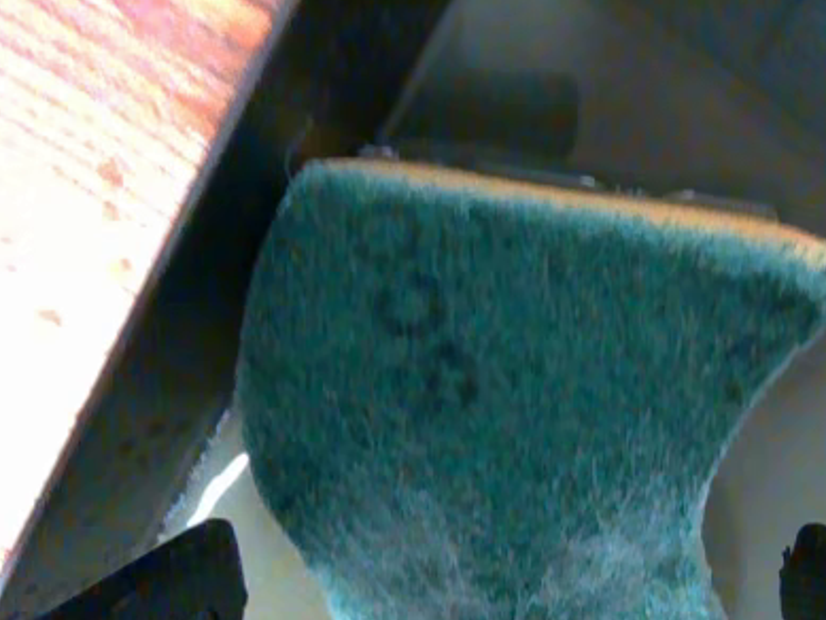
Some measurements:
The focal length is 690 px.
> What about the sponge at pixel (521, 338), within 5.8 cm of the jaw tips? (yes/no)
Yes.
